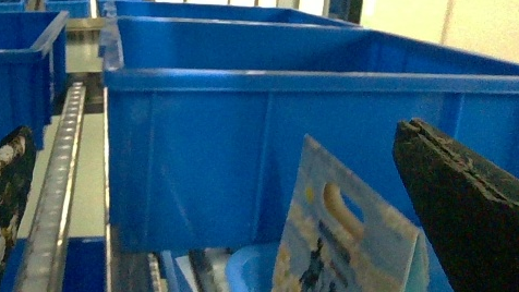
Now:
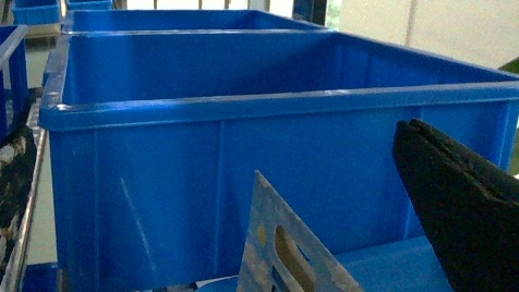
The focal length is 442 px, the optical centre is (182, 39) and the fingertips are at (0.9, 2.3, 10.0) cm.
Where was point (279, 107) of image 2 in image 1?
[323, 84]
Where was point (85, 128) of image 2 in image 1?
[145, 90]
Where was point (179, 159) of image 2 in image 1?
[227, 127]
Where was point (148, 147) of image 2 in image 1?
[200, 114]
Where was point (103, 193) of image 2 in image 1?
[156, 155]
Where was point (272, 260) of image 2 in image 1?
[319, 215]
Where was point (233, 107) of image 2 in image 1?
[281, 80]
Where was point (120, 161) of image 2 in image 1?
[173, 126]
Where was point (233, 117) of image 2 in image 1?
[280, 90]
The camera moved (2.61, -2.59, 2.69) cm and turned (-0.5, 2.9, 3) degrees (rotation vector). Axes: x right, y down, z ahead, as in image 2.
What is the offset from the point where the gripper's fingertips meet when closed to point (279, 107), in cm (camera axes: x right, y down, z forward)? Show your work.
Match in image 1: (323, 84)
Lens distortion: small
Without the rotation = (323, 84) rotated by (0.5, -2.9, -3) degrees = (301, 73)
Disparity in y = 73 - 107 = -34 px
Pixels from centre = 73 - 39 = 34 px
Depth = (focal length × move down - pixels from centre × move ahead) / disparity = (442 × (-2.59) - 34 × 2.69) / (-34) = (-1144.78 - 91.46) / (-34) = -1236.24 / (-34) = 36.4 cm
Right of the camera = (x - centre x) × depth / focal length = (279 - 182) × 36.4 / 442 = 8.0 cm
Down from the camera = (y - centre y) × depth / focal length = (107 - 39) × 36.4 / 442 = 5.6 cm
Offset = (right, down, depth) - fingertips = (8.0, 5.6, 36.4) - (0.9, 2.3, 10.0) = (7.1, 3.3, 26.4) cm
Would closing now pinch that exact spot? no
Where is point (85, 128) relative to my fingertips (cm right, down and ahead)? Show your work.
Match in image 1: (145, 90)
Lens distortion: small
Without the rotation = (145, 90) rotated by (0.5, -2.9, -3) degrees = (125, 89)
Disparity in x = 125 - 85 = 40 px
Pixels from centre = 125 - 182 = -57 px
Depth = (focal length × move right - pixels from centre × move ahead) / disparity = (442 × 2.61 - (-57) × 2.69) / 40 = (1153.62 - (-153.33)) / 40 = 1306.95 / 40 = 32.7 cm
Right of the camera = (x - centre x) × depth / focal length = (85 - 182) × 32.7 / 442 = -7.2 cm
Down from the camera = (y - centre y) × depth / focal length = (128 - 39) × 32.7 / 442 = 6.6 cm
Offset = (right, down, depth) - fingertips = (-7.2, 6.6, 32.7) - (0.9, 2.3, 10.0) = (-8.1, 4.3, 22.7) cm
Would closing now pinch that exact spot? no
